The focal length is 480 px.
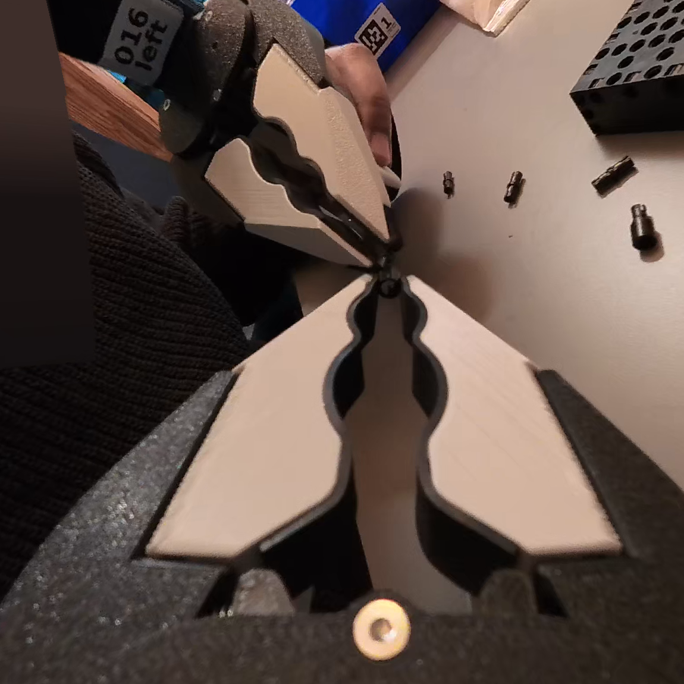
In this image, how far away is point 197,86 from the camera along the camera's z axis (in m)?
0.219

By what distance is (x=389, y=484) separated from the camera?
189 mm

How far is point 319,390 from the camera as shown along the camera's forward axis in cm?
9.2

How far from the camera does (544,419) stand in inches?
3.20

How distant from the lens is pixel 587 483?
0.070 metres

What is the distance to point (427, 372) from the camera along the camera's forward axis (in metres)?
0.102

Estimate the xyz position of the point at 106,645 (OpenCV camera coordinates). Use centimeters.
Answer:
(-2.6, 3.4, 5.9)

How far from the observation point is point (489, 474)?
73mm

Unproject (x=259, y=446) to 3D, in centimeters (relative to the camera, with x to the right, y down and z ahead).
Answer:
(-1.3, 1.7, 8.2)

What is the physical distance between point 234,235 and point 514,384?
0.310 metres

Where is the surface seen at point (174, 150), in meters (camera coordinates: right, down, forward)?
(-0.075, -0.089, 0.228)

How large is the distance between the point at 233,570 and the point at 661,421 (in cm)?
11.6

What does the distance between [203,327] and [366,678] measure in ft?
0.821

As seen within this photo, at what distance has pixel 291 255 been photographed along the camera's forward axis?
0.391 m

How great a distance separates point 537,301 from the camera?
17.6 cm
